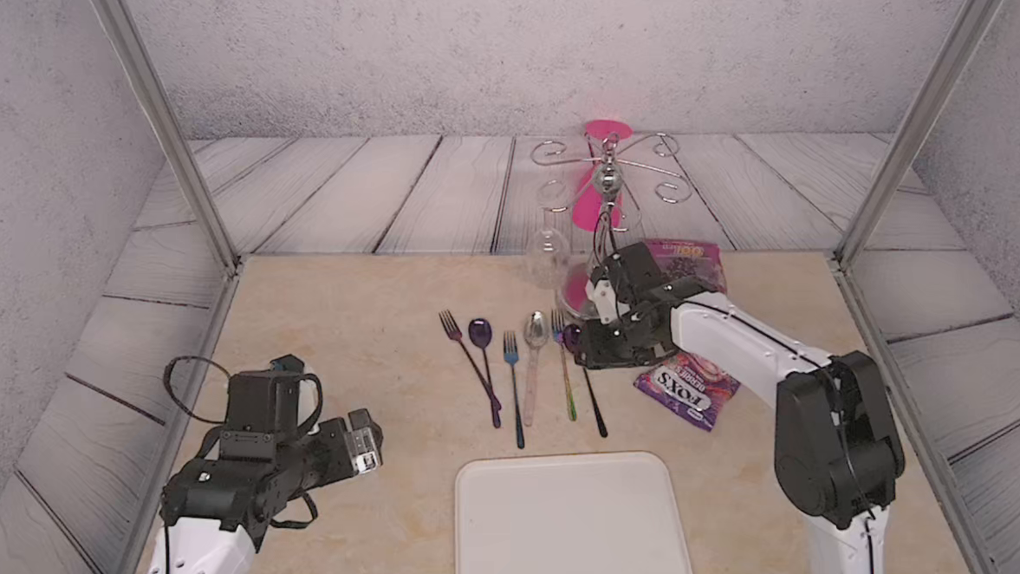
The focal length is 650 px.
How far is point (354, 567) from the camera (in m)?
0.870
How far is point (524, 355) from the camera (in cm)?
108.8
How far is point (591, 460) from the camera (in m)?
0.959
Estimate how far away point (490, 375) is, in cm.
106.4
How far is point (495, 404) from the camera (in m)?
1.025
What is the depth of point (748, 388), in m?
0.637
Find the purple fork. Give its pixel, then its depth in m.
(448, 322), 1.129 m
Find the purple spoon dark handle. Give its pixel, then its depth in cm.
(480, 330), 110.9 cm
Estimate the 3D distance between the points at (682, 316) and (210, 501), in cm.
49.2
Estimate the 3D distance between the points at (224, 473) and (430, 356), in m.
0.565
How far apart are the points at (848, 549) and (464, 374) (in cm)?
62.3
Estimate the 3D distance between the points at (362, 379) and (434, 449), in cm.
17.6
